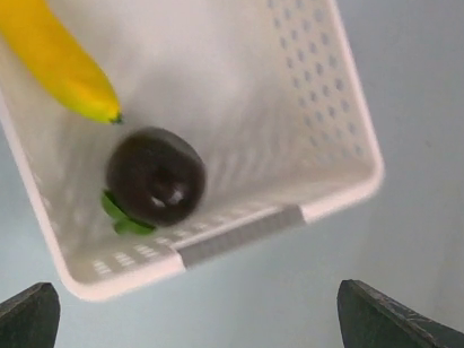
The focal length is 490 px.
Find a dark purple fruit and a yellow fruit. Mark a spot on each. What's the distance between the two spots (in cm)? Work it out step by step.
Dark purple fruit: at (157, 168), depth: about 29.1 cm
Yellow fruit: at (41, 41), depth: about 29.1 cm
Offset across the image: about 10.4 cm
Depth offset = 29.1 - 29.1 = 0.0 cm
Total distance = sqrt(offset across the image^2 + depth offset^2) = sqrt(10.4^2 + 0.0^2) = 10.4 cm
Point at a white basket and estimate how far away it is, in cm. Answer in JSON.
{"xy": [213, 36], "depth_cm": 36.0}
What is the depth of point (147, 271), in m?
0.27
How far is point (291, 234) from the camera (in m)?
0.38
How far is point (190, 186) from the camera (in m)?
0.30
